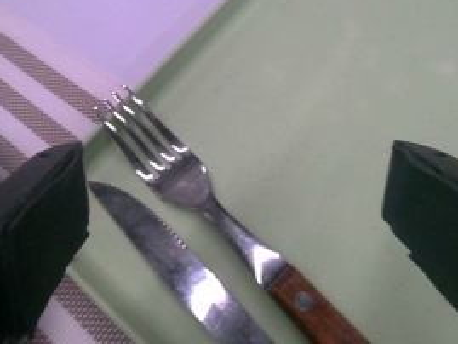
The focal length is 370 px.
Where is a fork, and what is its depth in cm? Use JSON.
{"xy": [169, 167], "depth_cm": 16.7}
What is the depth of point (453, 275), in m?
0.073
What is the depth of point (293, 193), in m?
0.155
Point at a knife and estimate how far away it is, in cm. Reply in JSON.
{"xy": [217, 309], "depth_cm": 13.7}
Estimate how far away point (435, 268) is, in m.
0.079
